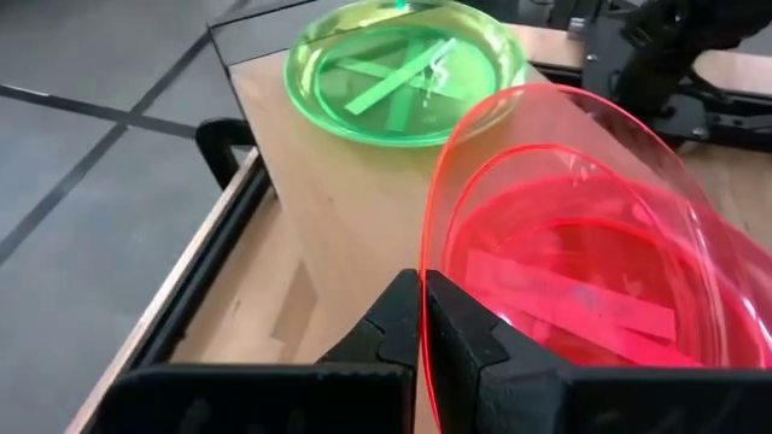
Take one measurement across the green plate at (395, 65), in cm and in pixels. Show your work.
Real size ≈ 15.3 cm
Opposite edges: (285, 73), (524, 73)
Size in the image = 524 - 285 = 239 px
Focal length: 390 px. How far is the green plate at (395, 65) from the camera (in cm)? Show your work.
Distance = focal length · real size / size in the image = 390 · 15.3 / 239 = 25.0 cm
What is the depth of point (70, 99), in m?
1.800
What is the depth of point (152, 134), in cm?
164.6
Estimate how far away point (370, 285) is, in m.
0.181
